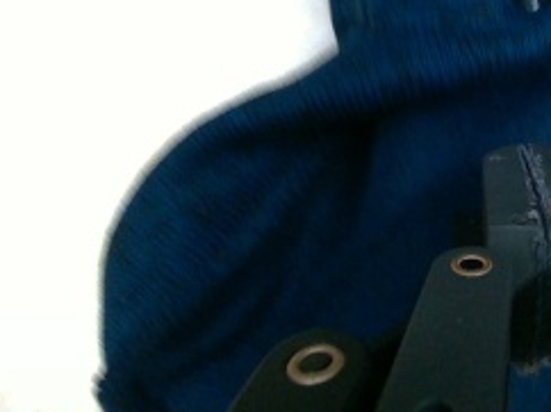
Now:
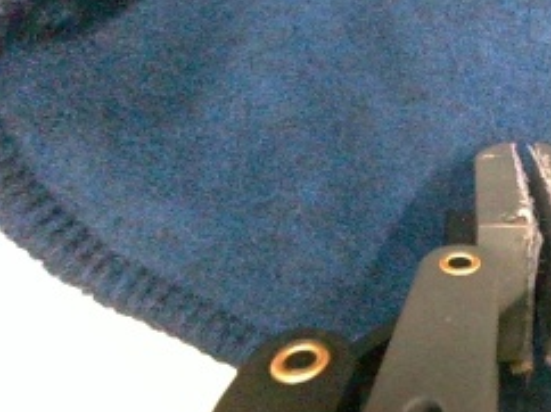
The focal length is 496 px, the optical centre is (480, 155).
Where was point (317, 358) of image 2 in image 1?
on the gripper
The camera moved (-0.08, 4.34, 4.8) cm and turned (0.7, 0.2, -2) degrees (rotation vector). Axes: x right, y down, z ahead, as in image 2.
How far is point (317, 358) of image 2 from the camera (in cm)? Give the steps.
Match in image 1: it moves with the camera, so can't triangulate
Depth by eye ~ 5.7 cm
